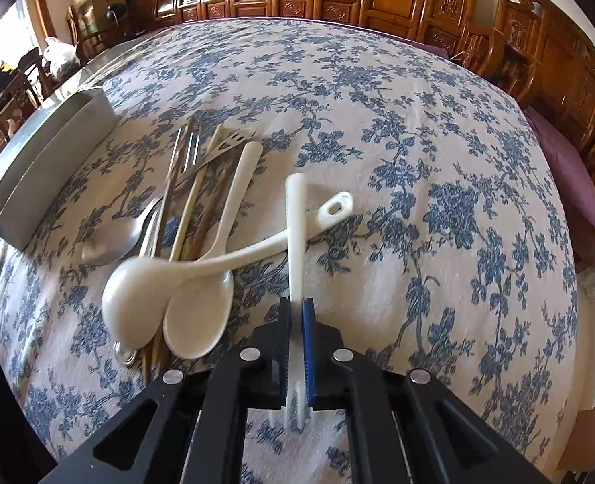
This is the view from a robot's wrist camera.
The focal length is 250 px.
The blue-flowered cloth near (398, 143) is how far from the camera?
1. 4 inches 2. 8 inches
2. 8 inches
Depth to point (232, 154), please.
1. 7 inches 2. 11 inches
1. 7 inches
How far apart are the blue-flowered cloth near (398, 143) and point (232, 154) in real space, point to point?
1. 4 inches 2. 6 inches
2. 6 inches
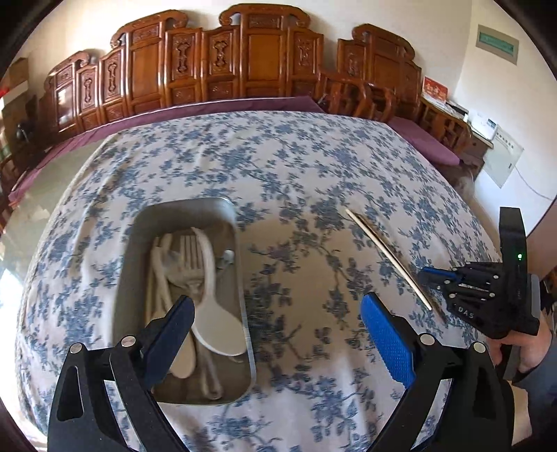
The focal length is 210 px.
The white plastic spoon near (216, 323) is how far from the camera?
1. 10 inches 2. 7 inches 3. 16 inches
2. 7 inches
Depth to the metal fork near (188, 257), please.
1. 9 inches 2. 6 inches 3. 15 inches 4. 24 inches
1. 9 inches
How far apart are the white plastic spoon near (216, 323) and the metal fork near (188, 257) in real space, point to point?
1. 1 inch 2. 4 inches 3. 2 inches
2. 4 inches
